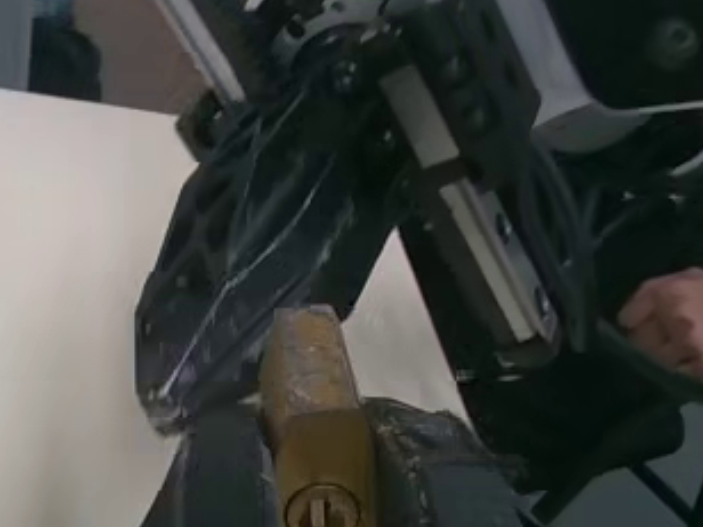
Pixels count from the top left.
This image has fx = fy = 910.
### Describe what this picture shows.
A worn brass-coloured object with a round slotted end is held between dark gripper fingers, with black robot parts and cables above, a pale surface behind and part of a person's hand at the right.

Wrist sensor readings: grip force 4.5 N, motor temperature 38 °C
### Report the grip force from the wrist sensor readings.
4.5 N

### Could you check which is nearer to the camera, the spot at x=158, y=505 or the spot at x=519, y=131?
spot at x=158, y=505

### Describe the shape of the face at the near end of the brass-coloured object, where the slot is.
Round, like a disc

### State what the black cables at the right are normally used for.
They normally carry power or signals between pieces of equipment.

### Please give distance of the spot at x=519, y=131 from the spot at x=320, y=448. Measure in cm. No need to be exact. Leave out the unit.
9

